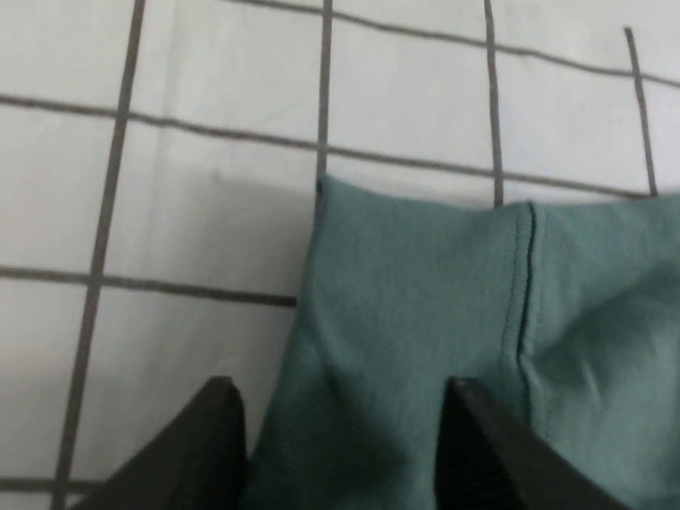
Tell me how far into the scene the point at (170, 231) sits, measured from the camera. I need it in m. 0.148 m
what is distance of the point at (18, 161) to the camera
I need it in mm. 145 mm
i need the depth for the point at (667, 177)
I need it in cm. 19.0 cm
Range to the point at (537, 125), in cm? 18.5 cm
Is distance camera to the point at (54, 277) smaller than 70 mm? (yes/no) no
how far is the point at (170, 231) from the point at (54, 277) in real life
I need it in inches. 1.0 in
